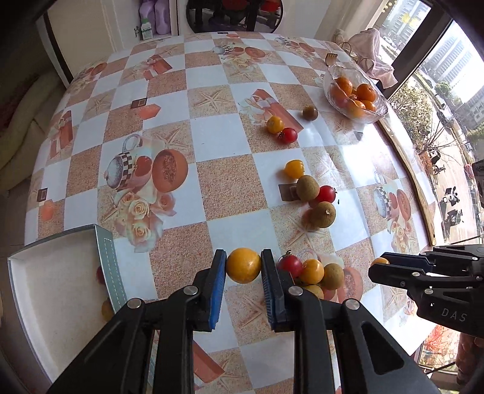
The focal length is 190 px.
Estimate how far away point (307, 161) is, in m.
0.214
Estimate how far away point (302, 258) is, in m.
0.181
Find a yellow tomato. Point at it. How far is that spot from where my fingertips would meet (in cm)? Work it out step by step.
Where the fingertips would meet: at (243, 255), depth: about 13.1 cm
Yellow tomato: at (243, 265), depth: about 10.5 cm
Ahead = object depth - fingertip depth = 10.5 - 13.1 = -2.6 cm
Right of the fingertips: about 0.0 cm
Down from the fingertips: about -0.1 cm
Straight-line distance = sqrt(ahead^2 + right^2 + down^2) = sqrt((-2.6)^2 + 0.0^2 + (-0.1)^2) = 2.6 cm
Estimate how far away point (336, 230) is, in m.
0.194
